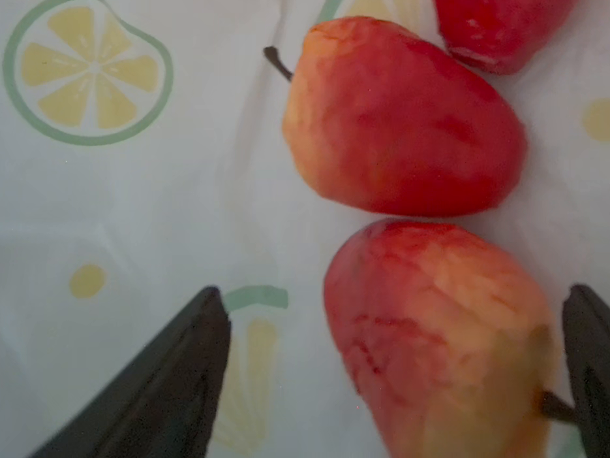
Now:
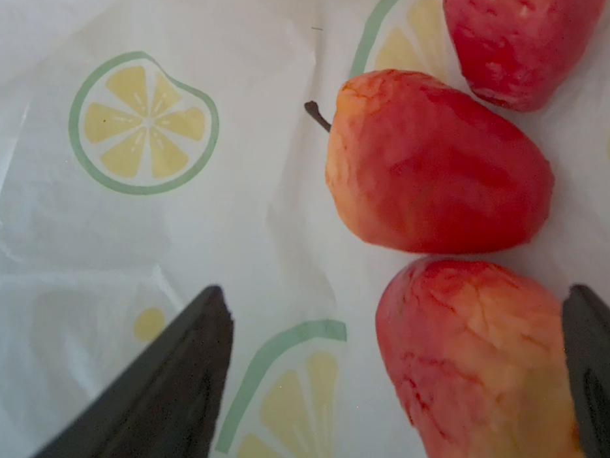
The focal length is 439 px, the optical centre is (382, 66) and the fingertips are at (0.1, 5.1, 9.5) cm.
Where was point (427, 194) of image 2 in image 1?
[394, 148]
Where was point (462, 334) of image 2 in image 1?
[427, 293]
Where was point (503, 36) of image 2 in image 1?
out of view
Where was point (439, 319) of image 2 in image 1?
[401, 277]
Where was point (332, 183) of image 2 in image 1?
[291, 132]
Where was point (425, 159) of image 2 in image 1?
[395, 111]
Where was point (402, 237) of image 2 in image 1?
[364, 193]
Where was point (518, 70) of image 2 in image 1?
[499, 29]
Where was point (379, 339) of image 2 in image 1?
[326, 304]
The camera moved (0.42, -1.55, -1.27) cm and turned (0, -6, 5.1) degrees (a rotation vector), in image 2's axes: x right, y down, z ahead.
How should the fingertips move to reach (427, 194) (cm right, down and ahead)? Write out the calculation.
Same point in image 1: (394, 148)
Lens distortion: small, but non-square pixels can throw off triangulation
Estimated depth: about 12.9 cm
Right of the camera: about 1.3 cm
Down from the camera: about 3.5 cm
Offset = (right, down, depth) - fingertips = (1.3, 3.5, 12.9) - (0.1, 5.1, 9.5) = (1.2, -1.6, 3.4) cm
Between the fingers? no
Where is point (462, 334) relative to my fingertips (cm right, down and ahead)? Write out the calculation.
Same point in image 1: (427, 293)
Lens distortion: small, but non-square pixels can throw off triangulation
Estimated depth: about 11.2 cm
Right of the camera: about 2.0 cm
Down from the camera: about 6.4 cm
Offset = (right, down, depth) - fingertips = (2.0, 6.4, 11.2) - (0.1, 5.1, 9.5) = (1.9, 1.3, 1.7) cm
Between the fingers? no
